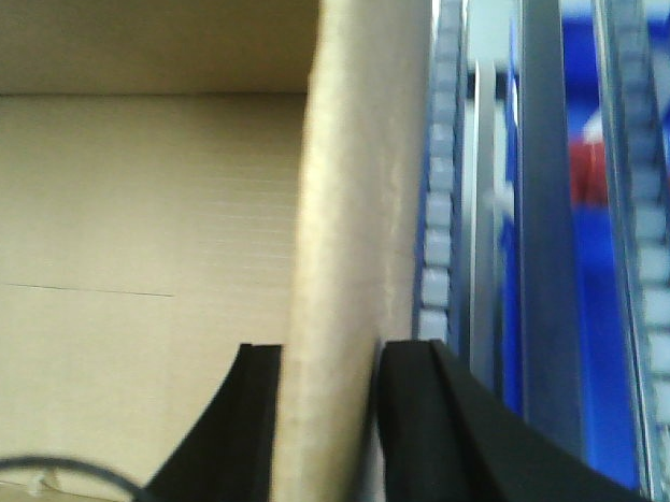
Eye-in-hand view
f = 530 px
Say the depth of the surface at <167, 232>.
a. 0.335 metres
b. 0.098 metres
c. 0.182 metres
a.
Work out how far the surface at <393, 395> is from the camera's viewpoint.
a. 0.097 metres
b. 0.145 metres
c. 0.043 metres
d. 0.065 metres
a.
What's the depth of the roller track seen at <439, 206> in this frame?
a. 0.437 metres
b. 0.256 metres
a.
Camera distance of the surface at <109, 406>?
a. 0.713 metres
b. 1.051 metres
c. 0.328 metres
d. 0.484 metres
c.
